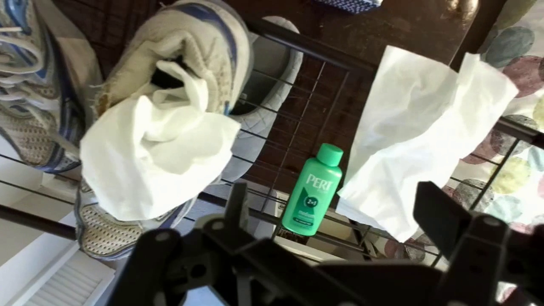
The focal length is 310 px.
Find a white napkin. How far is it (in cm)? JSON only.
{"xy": [433, 111], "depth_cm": 28.1}
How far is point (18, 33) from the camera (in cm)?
21.8
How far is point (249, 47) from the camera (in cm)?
27.0
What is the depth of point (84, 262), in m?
1.578
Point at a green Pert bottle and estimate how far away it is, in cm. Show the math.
Pixel: (316, 186)
Endpoints: (295, 232), (334, 146)
Span in pixels = √((334 − 295)² + (232 − 146)²) = 94 px
Physical span ≈ 9.9 cm
Depth = focal length × physical span / span in pixels = 310 × 9.9 / 94 = 32.6 cm
